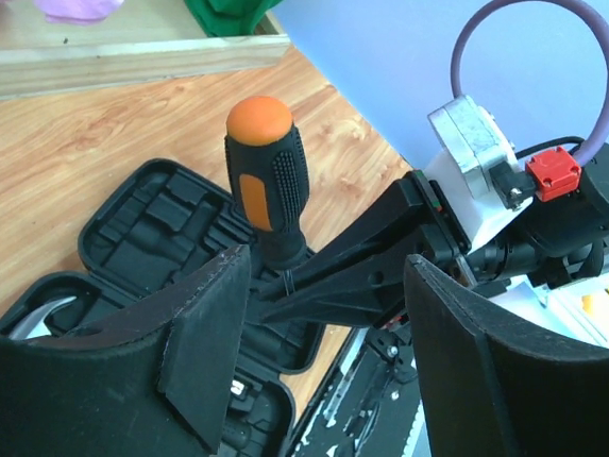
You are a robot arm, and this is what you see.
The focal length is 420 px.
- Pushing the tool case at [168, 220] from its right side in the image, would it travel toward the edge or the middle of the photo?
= the edge
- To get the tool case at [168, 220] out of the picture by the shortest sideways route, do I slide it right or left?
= left
